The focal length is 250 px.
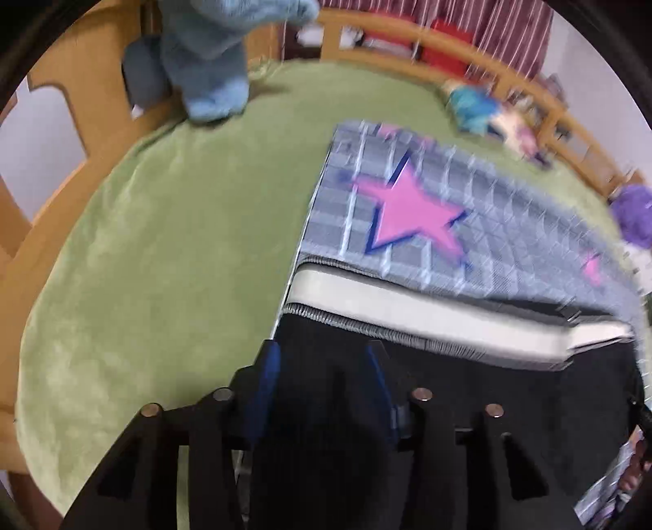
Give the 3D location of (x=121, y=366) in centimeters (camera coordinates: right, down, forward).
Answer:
(-16.8, 6.9, 15.2)

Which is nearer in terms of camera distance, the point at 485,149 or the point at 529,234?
the point at 529,234

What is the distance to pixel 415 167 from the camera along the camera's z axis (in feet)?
1.035

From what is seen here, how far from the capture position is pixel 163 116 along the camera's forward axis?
0.335m

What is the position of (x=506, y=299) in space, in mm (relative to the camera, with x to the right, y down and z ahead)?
(211, 17, 231)

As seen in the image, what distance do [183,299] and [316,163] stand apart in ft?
0.779

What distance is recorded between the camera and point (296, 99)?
0.451m

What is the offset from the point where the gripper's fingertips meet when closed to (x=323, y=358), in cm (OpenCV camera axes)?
(0.1, 1.5, 3.1)

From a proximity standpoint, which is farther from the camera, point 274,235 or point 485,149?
point 485,149

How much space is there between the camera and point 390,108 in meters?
0.485

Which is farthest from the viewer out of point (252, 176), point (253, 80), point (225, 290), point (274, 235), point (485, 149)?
point (253, 80)

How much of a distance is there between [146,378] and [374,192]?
1.005ft

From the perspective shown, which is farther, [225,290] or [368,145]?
[368,145]

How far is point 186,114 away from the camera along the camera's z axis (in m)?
0.356

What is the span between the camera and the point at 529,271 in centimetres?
25.8

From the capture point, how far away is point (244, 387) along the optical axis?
3.20 inches

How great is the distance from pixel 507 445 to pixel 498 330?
15.7 cm

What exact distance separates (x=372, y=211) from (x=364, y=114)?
32.5cm

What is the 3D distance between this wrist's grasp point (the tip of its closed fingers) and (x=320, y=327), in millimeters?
41

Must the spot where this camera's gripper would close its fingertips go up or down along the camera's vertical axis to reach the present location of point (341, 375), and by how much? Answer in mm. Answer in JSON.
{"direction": "down", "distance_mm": 25}

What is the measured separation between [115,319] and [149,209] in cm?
14.5

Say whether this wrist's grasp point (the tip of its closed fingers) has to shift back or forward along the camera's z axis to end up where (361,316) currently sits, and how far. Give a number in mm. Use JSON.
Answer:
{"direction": "forward", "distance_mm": 41}

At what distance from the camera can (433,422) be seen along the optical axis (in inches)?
2.42

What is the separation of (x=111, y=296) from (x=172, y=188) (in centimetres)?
15.9

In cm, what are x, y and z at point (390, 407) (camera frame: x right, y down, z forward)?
(2.2, 4.1, 7.3)

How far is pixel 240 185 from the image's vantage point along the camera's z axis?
0.275 meters

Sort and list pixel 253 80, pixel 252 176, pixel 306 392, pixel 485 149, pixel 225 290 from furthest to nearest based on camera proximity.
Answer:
pixel 253 80
pixel 485 149
pixel 252 176
pixel 225 290
pixel 306 392
